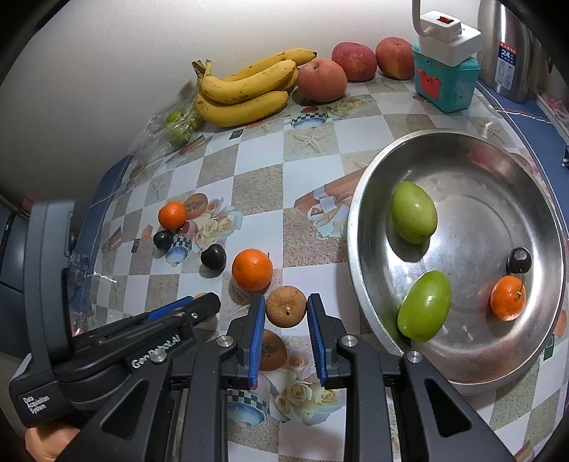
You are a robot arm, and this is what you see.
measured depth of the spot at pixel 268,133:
274 mm
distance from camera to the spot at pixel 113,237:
351 mm
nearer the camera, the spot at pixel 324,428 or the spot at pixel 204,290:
the spot at pixel 324,428
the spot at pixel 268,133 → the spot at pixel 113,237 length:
367 mm
